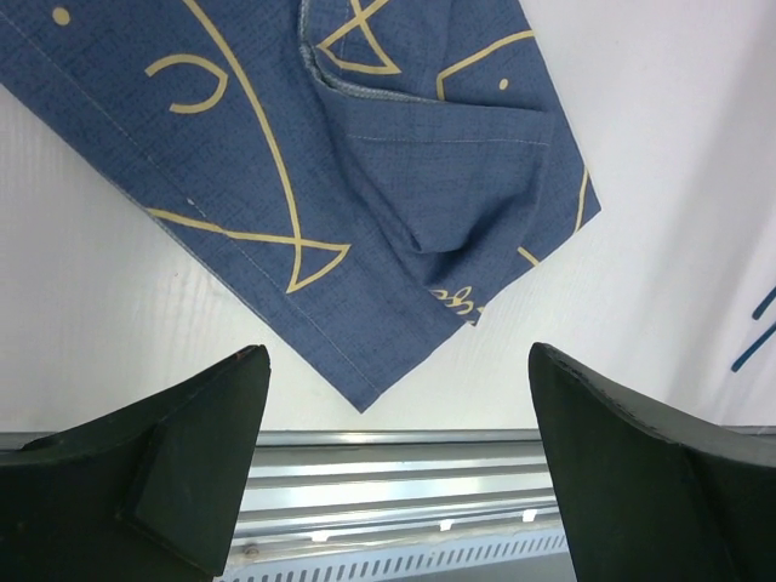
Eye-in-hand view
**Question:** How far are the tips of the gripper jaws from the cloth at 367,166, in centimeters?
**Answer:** 14.1 cm

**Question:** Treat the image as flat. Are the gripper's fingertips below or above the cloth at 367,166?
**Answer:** below

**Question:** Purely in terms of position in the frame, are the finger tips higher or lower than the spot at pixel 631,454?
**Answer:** higher

